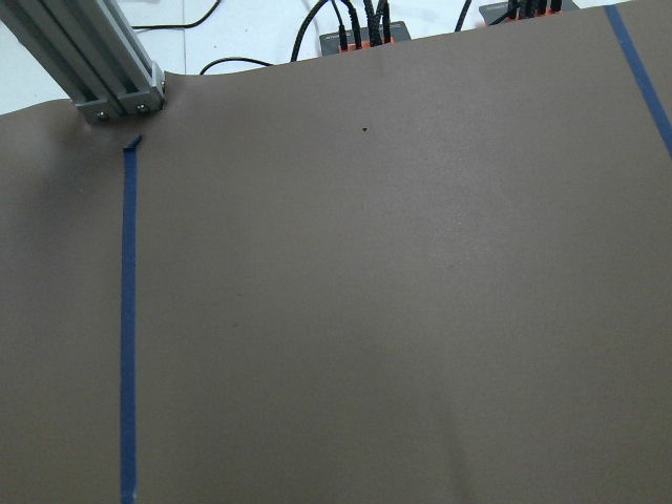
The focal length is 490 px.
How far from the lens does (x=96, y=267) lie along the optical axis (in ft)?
1.157

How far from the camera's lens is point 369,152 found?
1.208 feet

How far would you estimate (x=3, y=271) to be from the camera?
35.8 centimetres

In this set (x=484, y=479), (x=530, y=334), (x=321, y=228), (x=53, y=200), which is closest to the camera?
(x=484, y=479)

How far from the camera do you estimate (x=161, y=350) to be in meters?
0.325

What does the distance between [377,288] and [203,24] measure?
42.8cm

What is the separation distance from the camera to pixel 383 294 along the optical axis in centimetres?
32.6

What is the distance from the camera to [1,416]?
317 millimetres

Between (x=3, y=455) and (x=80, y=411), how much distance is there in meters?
0.054

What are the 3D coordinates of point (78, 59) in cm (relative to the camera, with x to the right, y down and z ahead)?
(-18.4, -13.6, 34.3)

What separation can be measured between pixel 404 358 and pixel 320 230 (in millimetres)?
107

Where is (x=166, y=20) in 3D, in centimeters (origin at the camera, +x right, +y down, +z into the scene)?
(-20.6, -27.7, 58.4)

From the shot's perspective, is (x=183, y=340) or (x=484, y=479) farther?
(x=183, y=340)

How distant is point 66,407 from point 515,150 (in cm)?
35.7

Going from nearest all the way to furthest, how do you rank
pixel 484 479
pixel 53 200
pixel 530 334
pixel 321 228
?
pixel 484 479, pixel 530 334, pixel 321 228, pixel 53 200

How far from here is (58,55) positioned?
0.340m

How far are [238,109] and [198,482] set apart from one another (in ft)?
0.897

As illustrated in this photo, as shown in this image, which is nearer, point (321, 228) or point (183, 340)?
point (183, 340)

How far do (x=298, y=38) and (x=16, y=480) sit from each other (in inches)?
15.47

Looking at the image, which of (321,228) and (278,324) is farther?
(321,228)

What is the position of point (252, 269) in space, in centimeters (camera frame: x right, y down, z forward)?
(-6.0, 1.3, 34.1)

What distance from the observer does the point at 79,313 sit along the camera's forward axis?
0.340 metres

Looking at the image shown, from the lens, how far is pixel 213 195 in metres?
0.366
